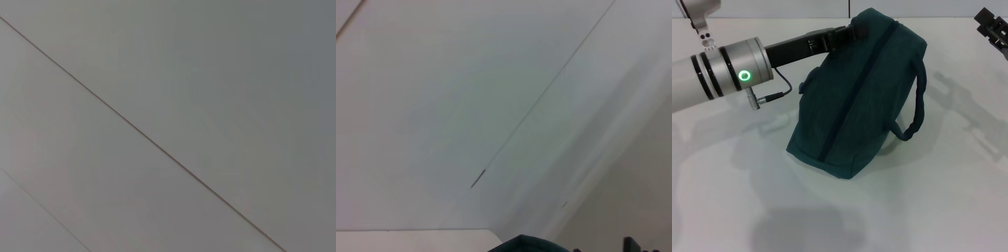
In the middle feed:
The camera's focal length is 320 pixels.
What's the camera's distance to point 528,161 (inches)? 27.6
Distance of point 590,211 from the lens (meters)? 1.460
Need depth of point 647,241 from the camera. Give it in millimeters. 1365
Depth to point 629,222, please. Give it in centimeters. 140.8
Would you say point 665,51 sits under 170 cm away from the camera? Yes
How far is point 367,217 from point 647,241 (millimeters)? 1283
